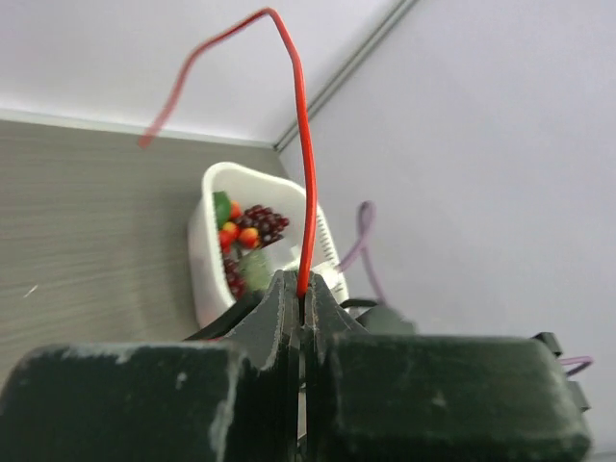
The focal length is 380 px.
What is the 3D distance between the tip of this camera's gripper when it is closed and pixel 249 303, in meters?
0.20

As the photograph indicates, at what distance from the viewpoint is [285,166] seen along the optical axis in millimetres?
1164

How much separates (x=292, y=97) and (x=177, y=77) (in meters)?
0.33

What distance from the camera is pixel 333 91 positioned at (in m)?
1.03

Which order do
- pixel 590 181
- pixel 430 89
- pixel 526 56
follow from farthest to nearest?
pixel 430 89 > pixel 526 56 > pixel 590 181

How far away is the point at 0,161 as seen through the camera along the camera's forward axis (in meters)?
0.61

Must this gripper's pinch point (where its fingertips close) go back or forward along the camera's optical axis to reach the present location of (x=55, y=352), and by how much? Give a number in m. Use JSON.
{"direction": "back", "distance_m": 0.116}

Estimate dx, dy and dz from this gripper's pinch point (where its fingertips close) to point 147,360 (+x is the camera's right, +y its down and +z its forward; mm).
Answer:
(-11, -7, -116)

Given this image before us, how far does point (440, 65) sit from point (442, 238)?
390 mm

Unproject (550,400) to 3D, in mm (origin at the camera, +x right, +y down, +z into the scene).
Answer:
(20, 14, 31)

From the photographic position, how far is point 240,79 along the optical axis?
87.6 cm

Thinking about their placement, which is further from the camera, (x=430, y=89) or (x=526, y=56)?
(x=430, y=89)

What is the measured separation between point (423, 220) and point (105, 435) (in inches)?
36.03

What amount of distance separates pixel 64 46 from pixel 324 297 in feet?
2.43

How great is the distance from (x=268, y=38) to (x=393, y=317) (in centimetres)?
69.8

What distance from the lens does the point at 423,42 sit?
864 mm

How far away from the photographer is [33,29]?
58.3 cm

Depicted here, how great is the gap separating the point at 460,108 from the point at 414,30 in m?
0.23

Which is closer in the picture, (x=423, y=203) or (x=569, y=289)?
(x=569, y=289)

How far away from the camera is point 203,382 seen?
0.106 ft

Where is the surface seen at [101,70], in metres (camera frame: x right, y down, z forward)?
(-0.385, -0.301, 0.694)

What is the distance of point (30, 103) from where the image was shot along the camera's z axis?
0.69 metres

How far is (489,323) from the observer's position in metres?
0.81

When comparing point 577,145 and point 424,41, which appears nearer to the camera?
point 577,145

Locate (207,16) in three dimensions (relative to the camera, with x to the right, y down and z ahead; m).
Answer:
(-0.190, -0.404, 0.699)

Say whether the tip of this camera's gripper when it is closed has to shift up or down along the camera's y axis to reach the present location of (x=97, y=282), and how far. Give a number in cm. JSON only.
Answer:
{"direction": "down", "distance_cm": 6.1}

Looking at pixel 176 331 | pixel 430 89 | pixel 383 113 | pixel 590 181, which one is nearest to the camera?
pixel 176 331
